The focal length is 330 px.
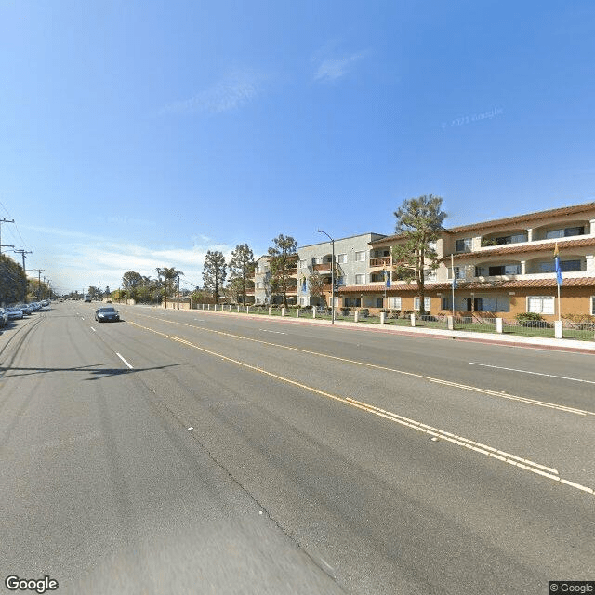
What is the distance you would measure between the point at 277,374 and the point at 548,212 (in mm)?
34002

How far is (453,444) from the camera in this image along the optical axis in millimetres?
4887

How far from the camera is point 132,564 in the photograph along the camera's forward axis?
8.92ft

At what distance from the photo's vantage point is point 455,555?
2.74 metres

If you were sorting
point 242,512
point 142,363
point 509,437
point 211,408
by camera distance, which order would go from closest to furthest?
point 242,512, point 509,437, point 211,408, point 142,363

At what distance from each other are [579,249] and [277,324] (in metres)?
27.1

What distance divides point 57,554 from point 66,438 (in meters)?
2.95

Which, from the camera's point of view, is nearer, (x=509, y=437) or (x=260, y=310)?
(x=509, y=437)

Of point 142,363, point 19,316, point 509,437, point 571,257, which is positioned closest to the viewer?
point 509,437

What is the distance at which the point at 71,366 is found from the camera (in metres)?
11.0

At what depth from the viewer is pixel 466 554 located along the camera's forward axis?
9.04 ft

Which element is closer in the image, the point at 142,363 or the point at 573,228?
the point at 142,363

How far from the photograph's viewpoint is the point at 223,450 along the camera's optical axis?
188 inches

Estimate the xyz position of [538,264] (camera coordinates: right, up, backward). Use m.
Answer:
(23.49, 3.21, -32.38)

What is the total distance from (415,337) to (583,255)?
19.2 m

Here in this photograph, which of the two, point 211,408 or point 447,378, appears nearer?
point 211,408

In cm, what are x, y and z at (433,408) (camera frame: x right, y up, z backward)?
(267, -218, -653)

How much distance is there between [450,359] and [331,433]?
29.7 feet

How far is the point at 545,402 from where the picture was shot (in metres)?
7.03

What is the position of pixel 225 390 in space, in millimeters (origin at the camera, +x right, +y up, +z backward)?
(-1729, -2220, -7980)

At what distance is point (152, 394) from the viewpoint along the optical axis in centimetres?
762

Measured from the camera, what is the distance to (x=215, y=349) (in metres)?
14.7

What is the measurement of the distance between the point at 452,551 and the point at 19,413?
25.3ft
